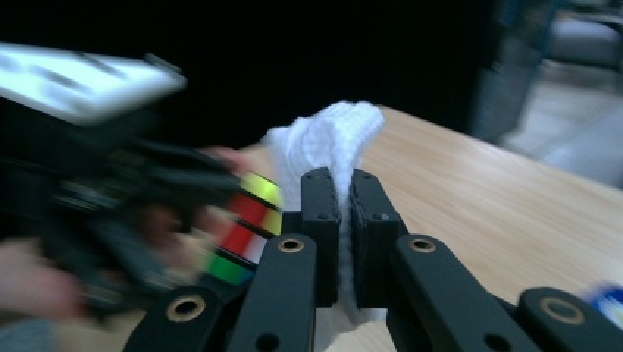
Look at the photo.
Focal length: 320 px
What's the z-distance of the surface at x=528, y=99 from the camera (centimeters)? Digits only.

174.0

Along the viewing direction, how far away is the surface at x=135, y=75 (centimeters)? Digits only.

14.2

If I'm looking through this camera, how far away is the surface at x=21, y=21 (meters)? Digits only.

0.705

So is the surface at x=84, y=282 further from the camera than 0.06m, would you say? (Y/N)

Y

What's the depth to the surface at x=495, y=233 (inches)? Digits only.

13.6

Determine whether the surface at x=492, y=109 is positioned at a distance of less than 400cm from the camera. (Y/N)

Y

